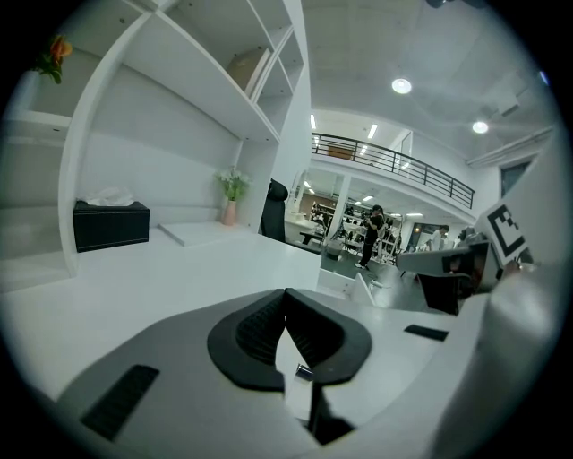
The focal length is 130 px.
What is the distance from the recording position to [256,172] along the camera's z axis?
0.695 metres

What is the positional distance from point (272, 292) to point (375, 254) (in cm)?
502.2

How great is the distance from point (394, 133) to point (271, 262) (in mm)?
5498

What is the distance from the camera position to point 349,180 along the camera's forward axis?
4.223 meters

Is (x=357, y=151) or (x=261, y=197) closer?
(x=261, y=197)

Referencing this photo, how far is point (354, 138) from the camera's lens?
387.8 cm

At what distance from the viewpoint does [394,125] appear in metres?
2.948

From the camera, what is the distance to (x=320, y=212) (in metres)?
4.672

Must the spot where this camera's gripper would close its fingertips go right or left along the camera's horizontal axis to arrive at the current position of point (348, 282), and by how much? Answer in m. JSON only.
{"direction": "right", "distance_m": 0.284}

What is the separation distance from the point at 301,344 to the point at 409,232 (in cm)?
586.0

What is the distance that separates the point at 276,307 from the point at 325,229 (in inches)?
184.89

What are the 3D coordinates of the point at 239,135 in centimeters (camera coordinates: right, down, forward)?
(-26.1, -51.1, 63.9)

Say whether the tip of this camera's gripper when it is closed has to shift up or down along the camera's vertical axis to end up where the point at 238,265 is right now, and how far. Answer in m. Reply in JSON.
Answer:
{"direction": "down", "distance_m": 0.051}

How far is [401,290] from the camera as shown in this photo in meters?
2.407

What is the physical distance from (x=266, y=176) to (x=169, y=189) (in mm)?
456

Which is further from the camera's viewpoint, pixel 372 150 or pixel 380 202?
pixel 380 202

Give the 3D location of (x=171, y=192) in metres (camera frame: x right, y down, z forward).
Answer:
(-0.461, -0.143, 0.435)

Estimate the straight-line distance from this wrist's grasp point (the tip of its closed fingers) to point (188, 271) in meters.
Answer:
0.275

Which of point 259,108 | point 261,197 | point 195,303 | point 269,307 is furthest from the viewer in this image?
point 261,197

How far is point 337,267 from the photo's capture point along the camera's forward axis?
9.706 ft

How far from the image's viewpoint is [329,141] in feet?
13.579

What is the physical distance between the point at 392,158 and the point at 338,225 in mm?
3091

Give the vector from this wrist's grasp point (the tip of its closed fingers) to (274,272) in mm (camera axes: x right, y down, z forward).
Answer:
(-43, 75, 262)

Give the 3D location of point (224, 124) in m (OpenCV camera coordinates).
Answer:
(-0.301, -0.502, 0.522)

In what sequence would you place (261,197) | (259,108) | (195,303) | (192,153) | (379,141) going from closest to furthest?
1. (195,303)
2. (259,108)
3. (192,153)
4. (261,197)
5. (379,141)

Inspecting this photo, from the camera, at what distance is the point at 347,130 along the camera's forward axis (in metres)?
3.785
